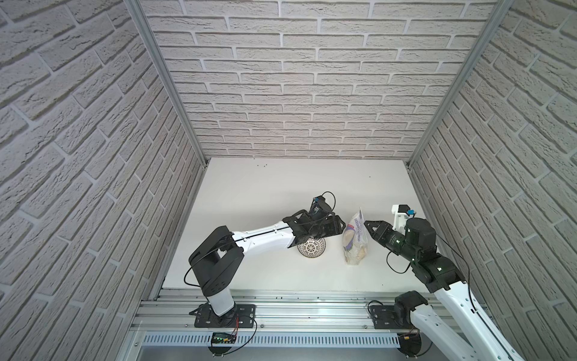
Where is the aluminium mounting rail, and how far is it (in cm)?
(308, 316), 75.9 cm
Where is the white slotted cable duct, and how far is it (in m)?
(194, 339), 0.710 m
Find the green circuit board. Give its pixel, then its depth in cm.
(217, 337), 73.2 cm
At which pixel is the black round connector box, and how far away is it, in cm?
(409, 342), 70.9 cm
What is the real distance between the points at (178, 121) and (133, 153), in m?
0.354
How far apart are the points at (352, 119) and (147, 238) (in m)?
0.998
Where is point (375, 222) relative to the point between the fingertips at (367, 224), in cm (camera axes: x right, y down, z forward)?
1.2, -1.4, -4.8
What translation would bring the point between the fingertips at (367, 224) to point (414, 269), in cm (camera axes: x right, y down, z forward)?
5.9, 8.0, -19.6
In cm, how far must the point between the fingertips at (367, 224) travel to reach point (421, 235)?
22.3
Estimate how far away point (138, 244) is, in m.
0.756
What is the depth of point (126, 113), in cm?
69.0
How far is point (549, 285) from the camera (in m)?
0.578
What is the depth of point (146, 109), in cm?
78.6
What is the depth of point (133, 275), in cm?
73.7
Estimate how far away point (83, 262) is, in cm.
56.2
